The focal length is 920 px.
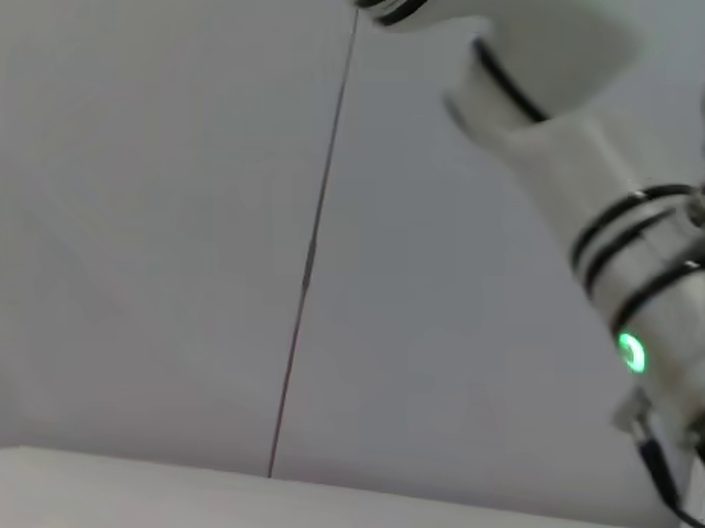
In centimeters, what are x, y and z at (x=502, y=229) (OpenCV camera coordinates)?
(12.6, -2.9, 77.9)

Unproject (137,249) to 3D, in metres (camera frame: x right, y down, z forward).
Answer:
(-0.169, -0.011, 0.717)

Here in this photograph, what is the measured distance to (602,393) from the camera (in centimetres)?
81.3

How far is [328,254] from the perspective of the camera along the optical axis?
2.458 feet

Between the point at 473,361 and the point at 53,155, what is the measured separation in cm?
38.0

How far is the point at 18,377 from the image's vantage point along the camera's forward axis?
2.326 feet

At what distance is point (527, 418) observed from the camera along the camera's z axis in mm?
800

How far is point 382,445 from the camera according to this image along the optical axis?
2.537ft

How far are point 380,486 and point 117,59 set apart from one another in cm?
40.7

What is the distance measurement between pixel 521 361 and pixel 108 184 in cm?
37.5

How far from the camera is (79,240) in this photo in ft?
2.321

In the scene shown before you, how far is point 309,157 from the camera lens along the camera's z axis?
73.8 centimetres

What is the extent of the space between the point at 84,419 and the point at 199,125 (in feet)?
0.819

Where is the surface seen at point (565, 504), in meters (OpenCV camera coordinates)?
(0.185, 0.210, 0.814)

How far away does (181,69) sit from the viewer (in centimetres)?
71.1

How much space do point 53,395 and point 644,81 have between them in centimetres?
55.0

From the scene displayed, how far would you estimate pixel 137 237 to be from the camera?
2.350 ft

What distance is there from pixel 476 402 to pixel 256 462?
0.632ft
